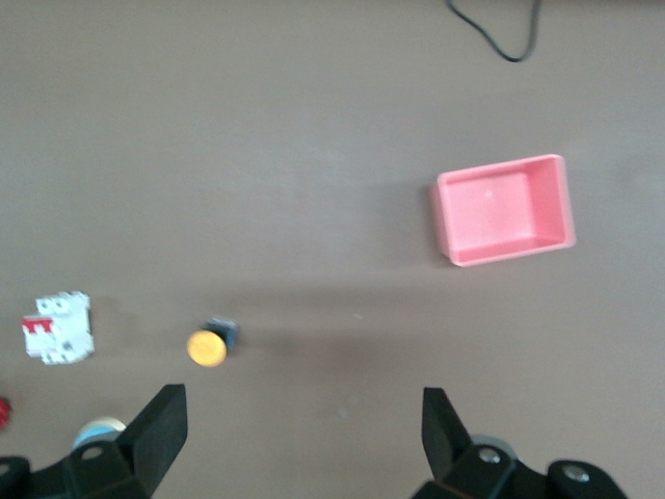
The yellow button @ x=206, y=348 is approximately 1.8 in in width.
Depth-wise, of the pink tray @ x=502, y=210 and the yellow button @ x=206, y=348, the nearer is the yellow button.
